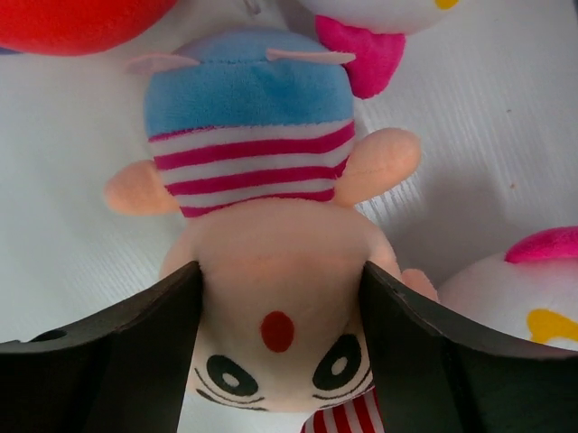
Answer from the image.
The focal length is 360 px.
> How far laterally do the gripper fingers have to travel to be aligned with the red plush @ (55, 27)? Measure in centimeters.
The lateral move that lines the hand up with the red plush @ (55, 27) is 8.0cm to the left.
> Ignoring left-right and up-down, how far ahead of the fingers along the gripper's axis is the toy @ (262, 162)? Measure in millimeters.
The forward offset of the toy @ (262, 162) from the gripper's fingertips along the approach axis is 23mm.
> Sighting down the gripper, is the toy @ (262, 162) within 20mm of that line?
No
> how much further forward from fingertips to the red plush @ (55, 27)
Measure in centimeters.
The approach depth from the fingertips to the red plush @ (55, 27) is about 5.3cm.
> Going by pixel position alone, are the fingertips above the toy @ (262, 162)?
No.
